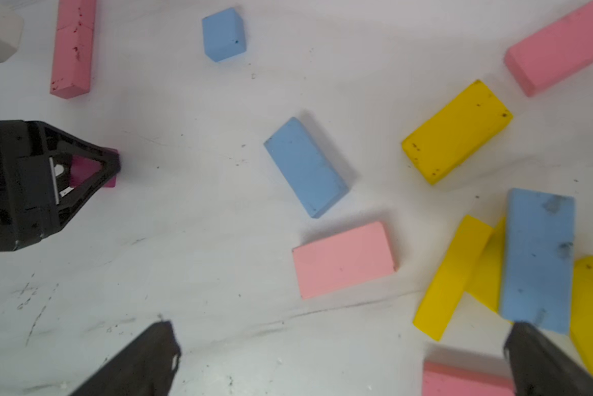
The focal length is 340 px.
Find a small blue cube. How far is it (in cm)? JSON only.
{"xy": [224, 41], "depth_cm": 26.7}
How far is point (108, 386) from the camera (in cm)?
7.2
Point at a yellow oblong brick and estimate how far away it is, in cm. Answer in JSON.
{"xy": [476, 116], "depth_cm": 20.5}
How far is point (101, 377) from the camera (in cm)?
7.3
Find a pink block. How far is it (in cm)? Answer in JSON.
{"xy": [591, 32], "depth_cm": 19.9}
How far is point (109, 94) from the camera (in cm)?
30.5
